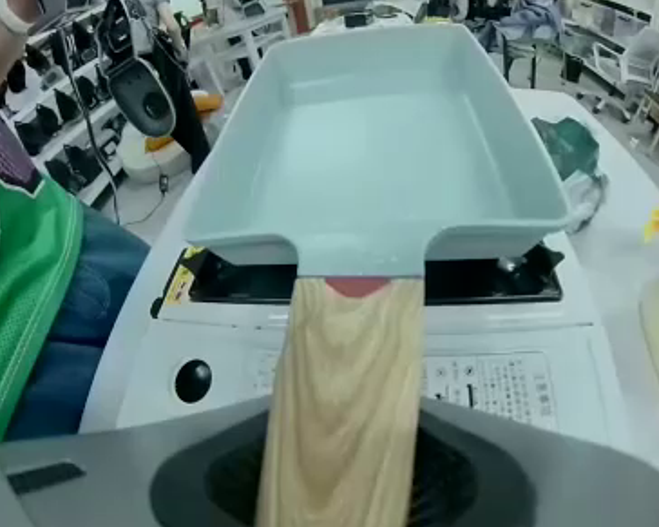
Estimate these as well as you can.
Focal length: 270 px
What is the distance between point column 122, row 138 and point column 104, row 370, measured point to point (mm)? Around 2938 millimetres
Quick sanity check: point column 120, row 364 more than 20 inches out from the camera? No
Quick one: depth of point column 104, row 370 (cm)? Around 24.1 centimetres
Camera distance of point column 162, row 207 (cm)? Around 188.1 centimetres
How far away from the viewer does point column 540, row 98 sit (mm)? Around 403 millimetres
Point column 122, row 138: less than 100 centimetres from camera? No
